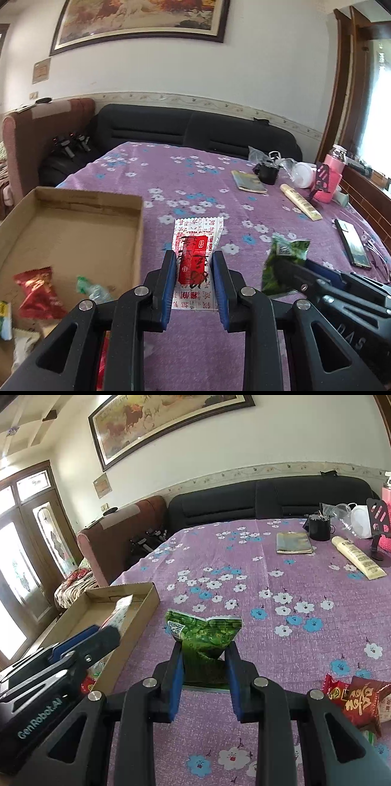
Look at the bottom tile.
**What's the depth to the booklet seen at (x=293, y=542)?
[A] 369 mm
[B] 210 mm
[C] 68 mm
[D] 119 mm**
[A]

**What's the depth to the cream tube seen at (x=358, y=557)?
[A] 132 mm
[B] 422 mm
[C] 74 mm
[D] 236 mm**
[D]

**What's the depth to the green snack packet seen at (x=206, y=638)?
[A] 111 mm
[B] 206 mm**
[A]

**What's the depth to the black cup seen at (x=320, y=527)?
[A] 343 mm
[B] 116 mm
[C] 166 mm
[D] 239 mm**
[A]

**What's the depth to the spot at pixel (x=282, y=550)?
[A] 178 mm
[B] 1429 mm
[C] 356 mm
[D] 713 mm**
[C]

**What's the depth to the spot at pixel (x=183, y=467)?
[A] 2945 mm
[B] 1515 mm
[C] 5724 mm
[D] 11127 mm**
[B]

